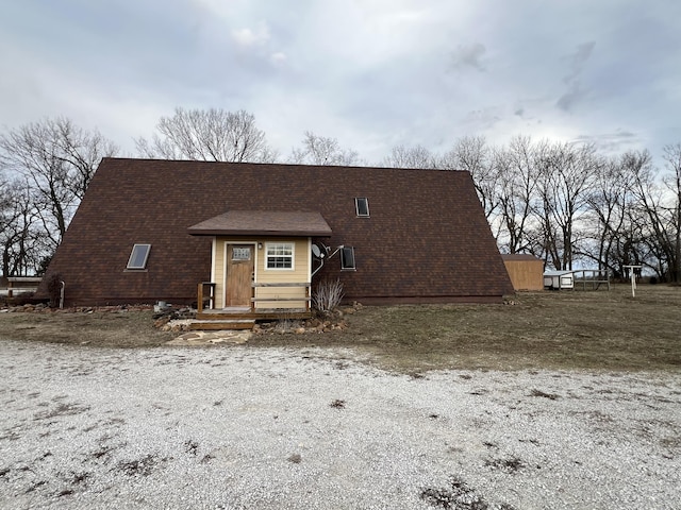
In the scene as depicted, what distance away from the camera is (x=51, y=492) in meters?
2.37

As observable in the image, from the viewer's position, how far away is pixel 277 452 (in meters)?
2.94

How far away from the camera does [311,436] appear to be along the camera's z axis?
3238 mm

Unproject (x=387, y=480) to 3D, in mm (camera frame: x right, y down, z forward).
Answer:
(345, 1647, 2531)

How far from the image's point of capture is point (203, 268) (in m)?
12.6

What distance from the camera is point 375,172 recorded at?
16500 mm

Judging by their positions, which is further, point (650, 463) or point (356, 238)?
point (356, 238)

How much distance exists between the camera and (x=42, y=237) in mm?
26734

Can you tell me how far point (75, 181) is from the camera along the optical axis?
2525 cm

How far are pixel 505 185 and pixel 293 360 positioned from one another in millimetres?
32784

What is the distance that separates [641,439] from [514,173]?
34.3 m

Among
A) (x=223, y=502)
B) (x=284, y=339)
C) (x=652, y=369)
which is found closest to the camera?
(x=223, y=502)

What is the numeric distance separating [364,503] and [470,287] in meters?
12.3

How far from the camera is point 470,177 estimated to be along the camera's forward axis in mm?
17172

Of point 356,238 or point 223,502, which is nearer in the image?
point 223,502

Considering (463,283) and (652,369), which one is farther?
(463,283)

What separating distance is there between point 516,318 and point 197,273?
35.3 feet

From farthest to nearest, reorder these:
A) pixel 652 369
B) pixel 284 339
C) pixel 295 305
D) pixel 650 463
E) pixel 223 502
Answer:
pixel 295 305 → pixel 284 339 → pixel 652 369 → pixel 650 463 → pixel 223 502

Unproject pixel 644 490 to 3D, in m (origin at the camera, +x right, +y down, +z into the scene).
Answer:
(2.11, 1.64, 2.42)

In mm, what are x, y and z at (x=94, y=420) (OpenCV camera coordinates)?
(-2522, 1694, 3559)

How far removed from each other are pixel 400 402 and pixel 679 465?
2.40m

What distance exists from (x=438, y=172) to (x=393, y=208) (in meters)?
3.71

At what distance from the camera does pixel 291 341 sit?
25.7ft
